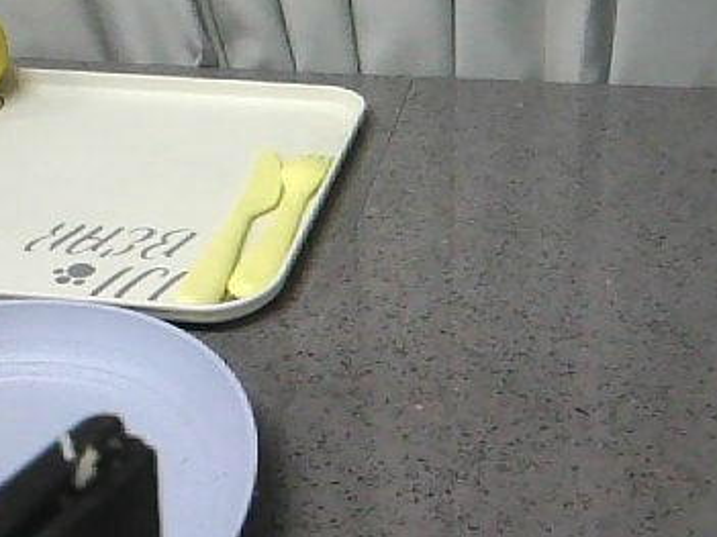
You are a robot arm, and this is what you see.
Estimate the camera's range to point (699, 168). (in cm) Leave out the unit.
59.4
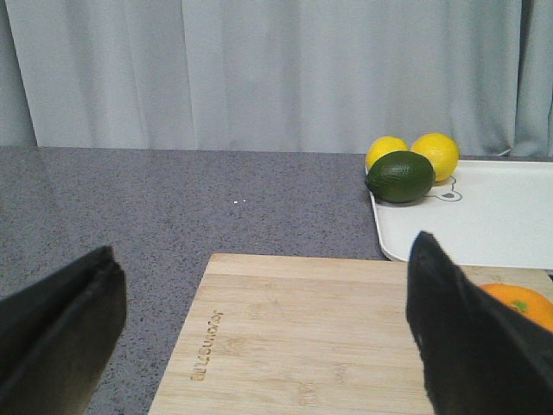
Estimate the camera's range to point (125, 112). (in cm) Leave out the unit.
72.9
